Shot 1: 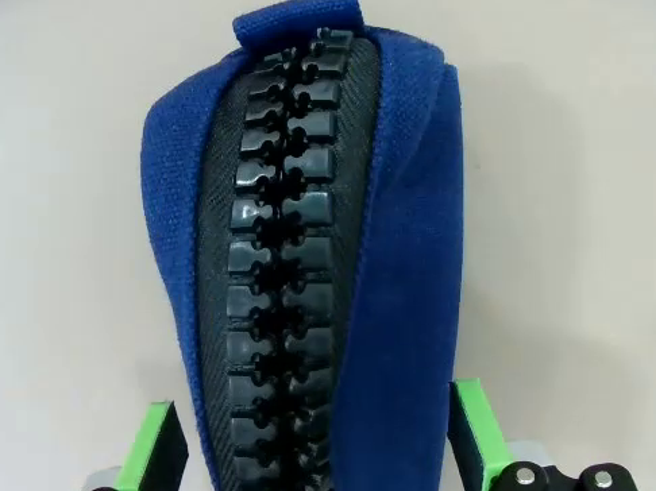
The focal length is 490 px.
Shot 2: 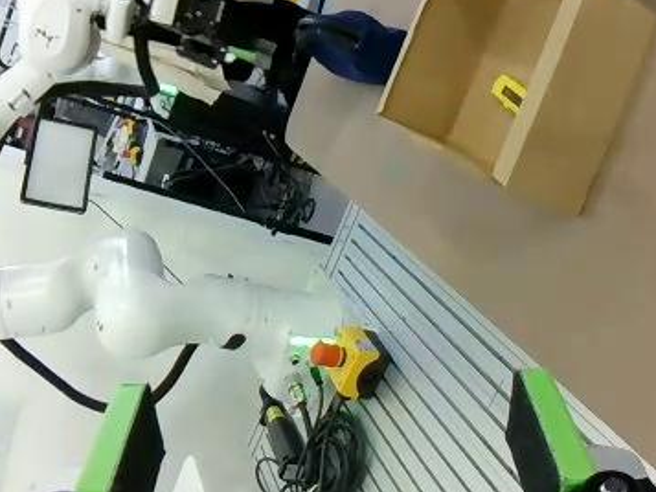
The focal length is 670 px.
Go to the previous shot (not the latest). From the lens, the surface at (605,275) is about 186 mm away.
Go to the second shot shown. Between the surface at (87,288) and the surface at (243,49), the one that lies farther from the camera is the surface at (243,49).
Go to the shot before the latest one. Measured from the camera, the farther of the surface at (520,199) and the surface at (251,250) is the surface at (520,199).
